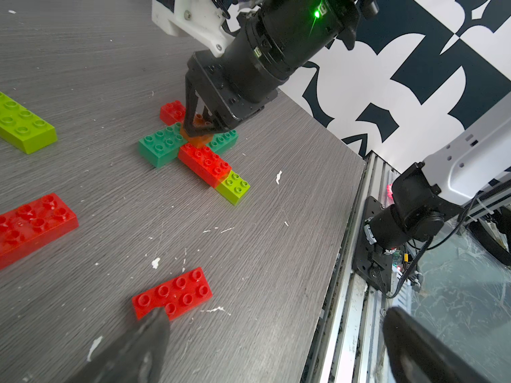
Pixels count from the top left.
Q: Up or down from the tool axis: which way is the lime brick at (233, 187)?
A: Down.
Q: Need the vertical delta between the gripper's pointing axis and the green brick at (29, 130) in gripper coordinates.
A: Up 3.8cm.
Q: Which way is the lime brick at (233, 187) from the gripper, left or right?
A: Left.
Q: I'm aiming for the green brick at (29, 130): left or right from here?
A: Left.
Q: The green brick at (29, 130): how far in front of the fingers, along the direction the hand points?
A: 17.0cm.
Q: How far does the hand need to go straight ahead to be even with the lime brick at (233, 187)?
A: 22.9cm.
